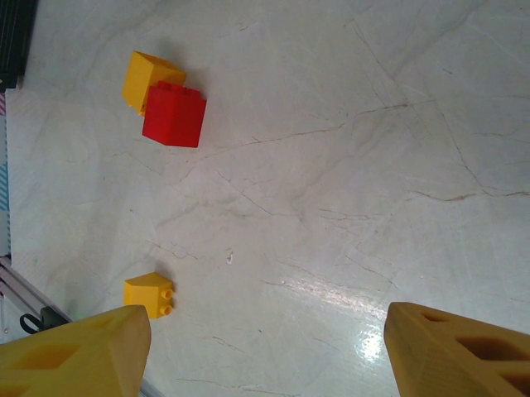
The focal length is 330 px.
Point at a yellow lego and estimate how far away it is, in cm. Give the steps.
Position in the image: (150, 289)
Opposite edges: (124, 295), (172, 295)
Size in pixels = 172 - 124 = 48 px
Real size ≈ 4.1 cm
Depth = focal length · real size / size in pixels = 330 · 4.1 / 48 = 28.2 cm
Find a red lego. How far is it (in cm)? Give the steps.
Position in the image: (175, 107)
Opposite edges: (168, 144), (179, 86)
Size in pixels = √((179 - 168)² + (144 - 86)²) = 59 px
Real size ≈ 4.3 cm
Depth = focal length · real size / size in pixels = 330 · 4.3 / 59 = 24.1 cm
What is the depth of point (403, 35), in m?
0.17
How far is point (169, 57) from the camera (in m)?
0.28
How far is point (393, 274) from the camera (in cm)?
17.7
